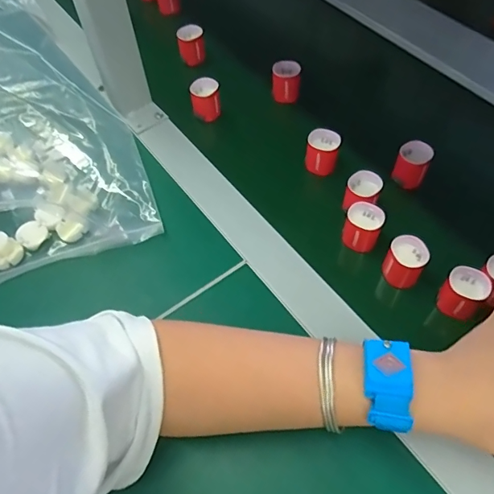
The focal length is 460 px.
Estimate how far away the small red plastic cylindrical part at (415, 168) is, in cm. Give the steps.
Edge pixels: (422, 141), (402, 188)
Actual size ≈ 4.9 cm
Size in the image = √((422 - 402)² + (188 - 141)²) = 51 px
Depth = focal length × actual size / size in the image = 460 × 4.9 / 51 = 44.2 cm
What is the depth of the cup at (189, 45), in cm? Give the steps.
Edge pixels: (189, 24), (194, 67)
Actual size ≈ 5.3 cm
Size in the image = √((194 - 189)² + (67 - 24)²) = 43 px
Depth = focal length × actual size / size in the image = 460 × 5.3 / 43 = 56.7 cm
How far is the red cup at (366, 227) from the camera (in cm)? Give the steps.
Edge pixels: (371, 203), (353, 250)
Actual size ≈ 4.5 cm
Size in the image = √((371 - 353)² + (250 - 203)²) = 50 px
Depth = focal length × actual size / size in the image = 460 × 4.5 / 50 = 41.4 cm
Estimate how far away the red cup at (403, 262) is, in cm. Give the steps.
Edge pixels: (417, 237), (389, 285)
Actual size ≈ 4.7 cm
Size in the image = √((417 - 389)² + (285 - 237)²) = 56 px
Depth = focal length × actual size / size in the image = 460 × 4.7 / 56 = 38.6 cm
